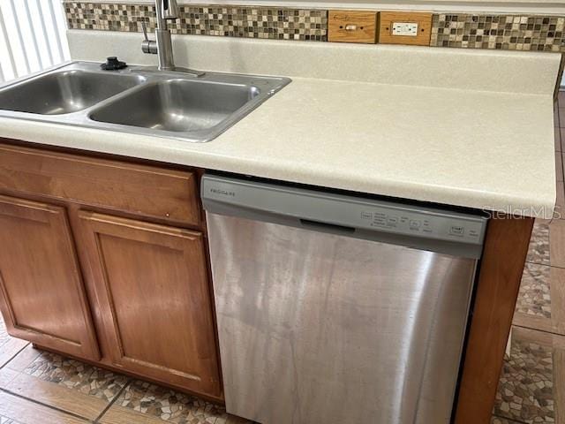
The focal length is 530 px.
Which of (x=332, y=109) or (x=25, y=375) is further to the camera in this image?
(x=25, y=375)

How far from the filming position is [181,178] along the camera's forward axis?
46.3 inches

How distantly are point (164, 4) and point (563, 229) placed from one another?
2.08m

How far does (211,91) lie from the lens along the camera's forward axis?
5.37 feet

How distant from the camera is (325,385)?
129 cm

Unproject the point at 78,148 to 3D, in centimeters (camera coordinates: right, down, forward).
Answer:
(-49, -15, 126)

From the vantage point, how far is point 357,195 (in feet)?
3.44

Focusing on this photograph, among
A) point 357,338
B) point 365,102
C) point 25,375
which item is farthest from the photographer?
point 25,375

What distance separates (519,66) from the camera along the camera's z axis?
1.39 meters

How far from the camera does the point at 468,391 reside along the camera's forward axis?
1.16m

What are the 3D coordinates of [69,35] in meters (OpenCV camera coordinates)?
(-0.76, -0.62, 1.87)

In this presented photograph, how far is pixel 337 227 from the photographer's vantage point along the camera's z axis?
107cm

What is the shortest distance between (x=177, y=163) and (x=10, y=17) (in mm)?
1756

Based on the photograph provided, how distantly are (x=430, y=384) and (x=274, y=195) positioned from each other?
54cm

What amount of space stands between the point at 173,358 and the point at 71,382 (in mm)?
470

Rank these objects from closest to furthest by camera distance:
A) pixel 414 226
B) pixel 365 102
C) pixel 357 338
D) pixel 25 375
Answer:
pixel 414 226
pixel 357 338
pixel 365 102
pixel 25 375

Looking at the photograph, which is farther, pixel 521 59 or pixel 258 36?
pixel 258 36

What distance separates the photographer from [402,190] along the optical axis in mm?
986

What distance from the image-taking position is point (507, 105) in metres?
1.35

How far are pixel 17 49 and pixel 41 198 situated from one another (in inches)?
55.5

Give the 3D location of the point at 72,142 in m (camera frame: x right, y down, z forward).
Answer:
(-0.49, -0.16, 1.24)

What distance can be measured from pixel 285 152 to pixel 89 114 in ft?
1.85
